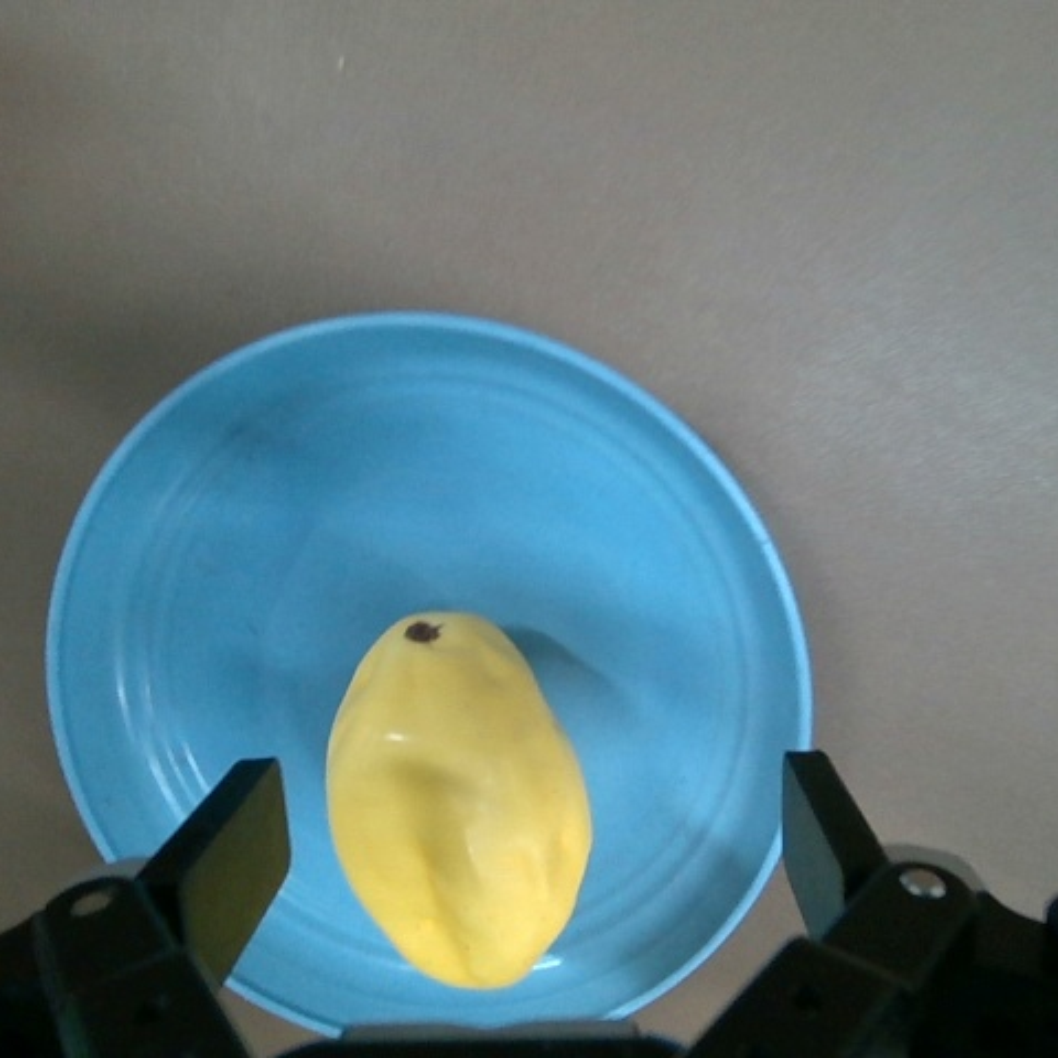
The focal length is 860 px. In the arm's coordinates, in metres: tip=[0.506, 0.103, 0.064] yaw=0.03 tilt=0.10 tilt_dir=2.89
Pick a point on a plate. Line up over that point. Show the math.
Plate: pixel (360, 472)
Spot straight below the gripper: (547, 803)
Gap right in the image ≈ -0.053 m
Gap up in the image ≈ 0.071 m
Image right, in the arm's axes = (cos(yaw), sin(yaw)) = (cos(0.03), sin(0.03)) = (1.000, 0.030)
Image up, in the arm's axes = (-sin(yaw), cos(yaw)) = (-0.030, 1.000)
Move = gap right × image right + gap up × image up = -0.053 × (1.000, 0.030) + 0.071 × (-0.030, 1.000) = (-0.055, 0.069) m
Goal = tip + move = (0.506, 0.103) + (-0.055, 0.069) = (0.451, 0.172) m
Length of the move = √((-0.055)² + 0.069²) = 0.088 m
Lined up before moving (within 0.02 m)? 0.088 ≥ 0.02, so no
